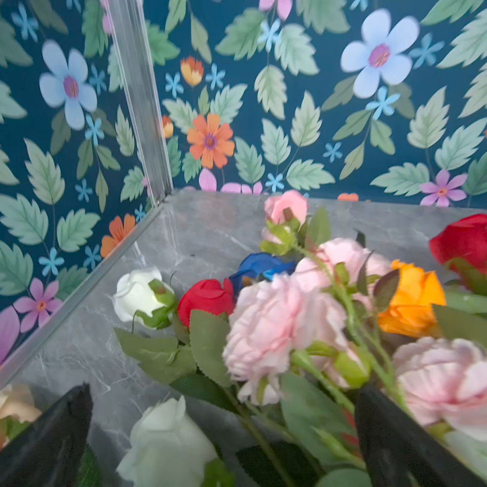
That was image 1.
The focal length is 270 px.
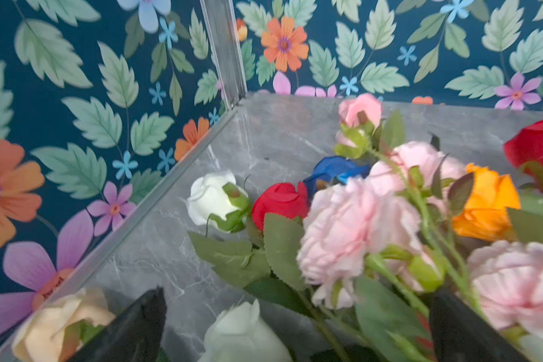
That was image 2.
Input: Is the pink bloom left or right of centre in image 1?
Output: Right.
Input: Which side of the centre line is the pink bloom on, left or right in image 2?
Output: Right.
